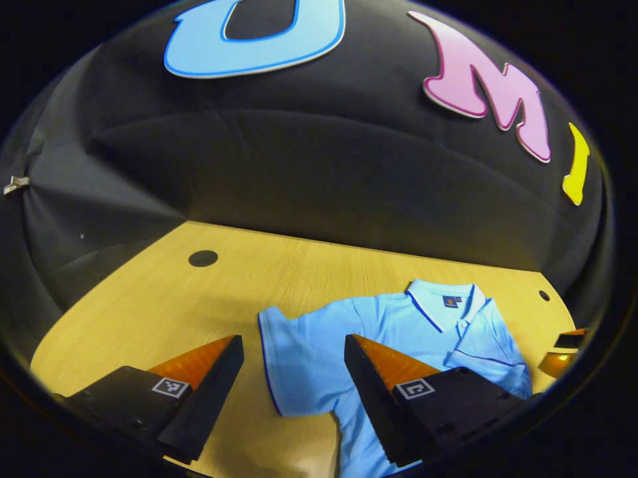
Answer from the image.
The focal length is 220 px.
Estimate the distance from the camera to the shirt @ [337, 345]. A rough figure will do. Answer: 218 millimetres
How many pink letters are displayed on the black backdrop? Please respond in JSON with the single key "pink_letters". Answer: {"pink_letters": 1}
i need the depth for the spread sleeve @ [287, 332]
A rough figure will do. Answer: 217 millimetres
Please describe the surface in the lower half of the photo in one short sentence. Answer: It is a light, wood-coloured tabletop.
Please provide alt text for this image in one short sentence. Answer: A robotic gripper is positioned over a light blue polo shirt on a table in front of a black backdrop.
